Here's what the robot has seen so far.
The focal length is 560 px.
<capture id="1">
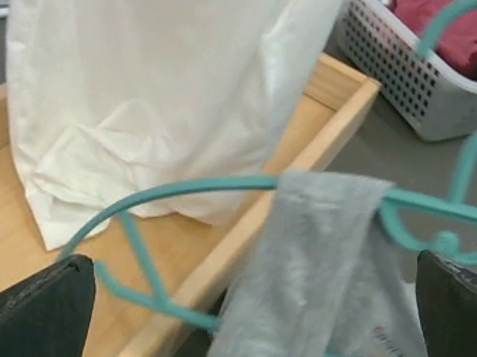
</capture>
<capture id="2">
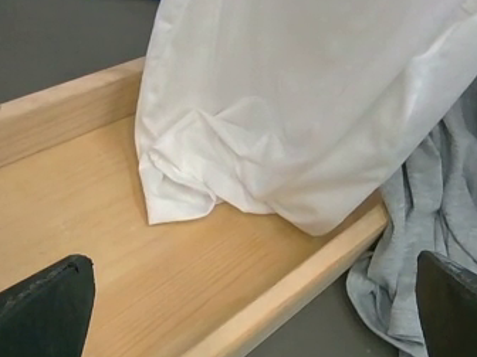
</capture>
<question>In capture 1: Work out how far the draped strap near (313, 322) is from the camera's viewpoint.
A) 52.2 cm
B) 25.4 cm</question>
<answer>B</answer>
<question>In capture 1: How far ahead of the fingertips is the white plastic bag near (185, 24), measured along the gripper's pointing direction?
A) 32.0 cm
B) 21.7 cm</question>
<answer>B</answer>
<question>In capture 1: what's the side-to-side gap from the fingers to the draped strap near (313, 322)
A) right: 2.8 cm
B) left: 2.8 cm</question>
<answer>A</answer>
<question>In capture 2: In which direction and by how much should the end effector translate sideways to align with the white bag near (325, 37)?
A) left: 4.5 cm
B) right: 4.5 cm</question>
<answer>B</answer>
